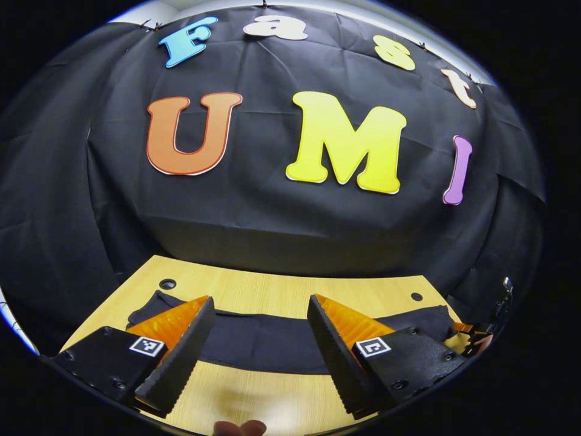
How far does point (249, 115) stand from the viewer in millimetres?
482

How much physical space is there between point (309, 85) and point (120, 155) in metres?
0.668

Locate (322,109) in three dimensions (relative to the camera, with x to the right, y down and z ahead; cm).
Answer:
(10.4, -36.4, 48.8)

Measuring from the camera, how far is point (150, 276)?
1.555 ft

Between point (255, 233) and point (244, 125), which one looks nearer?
point (244, 125)

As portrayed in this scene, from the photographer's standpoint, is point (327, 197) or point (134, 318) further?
point (327, 197)

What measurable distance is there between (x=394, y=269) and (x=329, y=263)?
11.89 inches

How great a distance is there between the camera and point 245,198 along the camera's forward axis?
21.70 inches

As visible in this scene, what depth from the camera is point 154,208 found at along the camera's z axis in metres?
0.521

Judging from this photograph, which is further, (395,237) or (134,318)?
(395,237)

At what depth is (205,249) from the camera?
0.593 metres

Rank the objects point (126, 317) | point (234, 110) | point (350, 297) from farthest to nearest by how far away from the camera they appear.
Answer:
point (350, 297) > point (234, 110) > point (126, 317)

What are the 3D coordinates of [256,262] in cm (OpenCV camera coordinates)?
(-11.3, 17.0, 62.6)

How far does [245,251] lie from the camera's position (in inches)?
23.86

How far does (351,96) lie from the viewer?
1.565 ft

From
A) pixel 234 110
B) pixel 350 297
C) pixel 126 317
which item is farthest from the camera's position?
pixel 350 297

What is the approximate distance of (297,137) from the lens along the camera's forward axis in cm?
51.4

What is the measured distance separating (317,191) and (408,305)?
0.545 meters

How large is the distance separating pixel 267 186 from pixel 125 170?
49.5 centimetres

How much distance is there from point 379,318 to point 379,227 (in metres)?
0.332

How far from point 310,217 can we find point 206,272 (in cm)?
39.8

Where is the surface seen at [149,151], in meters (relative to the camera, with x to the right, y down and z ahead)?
(-0.442, -0.250, 0.464)

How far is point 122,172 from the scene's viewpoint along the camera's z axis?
1.484 feet
